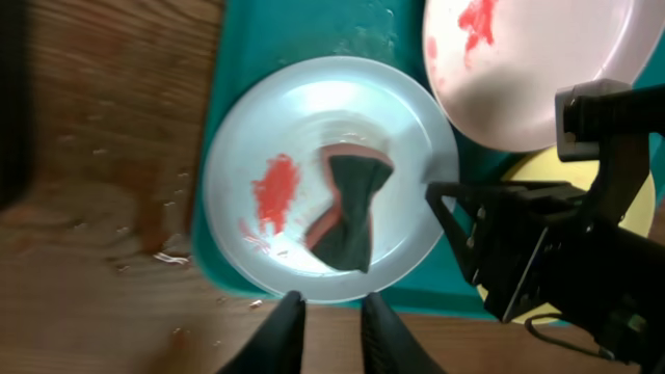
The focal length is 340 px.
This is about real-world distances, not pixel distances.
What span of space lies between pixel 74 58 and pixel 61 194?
0.091 metres

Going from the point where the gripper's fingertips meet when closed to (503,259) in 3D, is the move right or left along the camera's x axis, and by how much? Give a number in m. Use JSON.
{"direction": "right", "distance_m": 0.096}

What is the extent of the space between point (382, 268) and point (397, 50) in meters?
0.173

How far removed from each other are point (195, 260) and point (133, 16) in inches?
6.54

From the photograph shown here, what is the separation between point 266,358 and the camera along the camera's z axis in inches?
2.39

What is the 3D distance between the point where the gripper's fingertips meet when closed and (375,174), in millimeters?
152

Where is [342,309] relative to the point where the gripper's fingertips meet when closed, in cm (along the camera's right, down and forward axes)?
(0.9, 7.5, 20.9)

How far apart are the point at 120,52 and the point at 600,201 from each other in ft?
0.937

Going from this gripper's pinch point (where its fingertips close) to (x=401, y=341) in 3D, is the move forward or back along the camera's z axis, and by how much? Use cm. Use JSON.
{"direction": "back", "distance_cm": 3.0}

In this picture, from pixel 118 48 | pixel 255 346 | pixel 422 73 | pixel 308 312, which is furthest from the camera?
pixel 308 312

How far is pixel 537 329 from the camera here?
36.4 centimetres

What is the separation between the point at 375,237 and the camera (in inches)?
11.18

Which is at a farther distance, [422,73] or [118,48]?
[422,73]

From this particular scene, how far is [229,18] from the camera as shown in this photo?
21.2cm

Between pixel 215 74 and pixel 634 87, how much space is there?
1.125 ft

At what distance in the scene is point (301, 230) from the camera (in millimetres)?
270

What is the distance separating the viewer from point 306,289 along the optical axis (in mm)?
273

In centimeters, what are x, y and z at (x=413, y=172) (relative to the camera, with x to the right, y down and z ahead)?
(6.4, -1.2, 27.2)

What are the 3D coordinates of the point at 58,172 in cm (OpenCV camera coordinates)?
(-18.5, -1.0, 22.4)

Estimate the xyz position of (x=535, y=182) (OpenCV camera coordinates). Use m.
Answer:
(0.141, -0.004, 0.234)

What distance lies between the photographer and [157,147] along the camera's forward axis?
9.10 inches

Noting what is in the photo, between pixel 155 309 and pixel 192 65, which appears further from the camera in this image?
pixel 155 309

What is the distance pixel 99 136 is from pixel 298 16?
154 millimetres

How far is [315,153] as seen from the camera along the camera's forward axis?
0.253 meters

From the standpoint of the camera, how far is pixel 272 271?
269 millimetres

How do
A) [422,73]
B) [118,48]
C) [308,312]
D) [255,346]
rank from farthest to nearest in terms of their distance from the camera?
[308,312]
[422,73]
[118,48]
[255,346]

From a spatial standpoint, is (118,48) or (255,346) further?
(118,48)
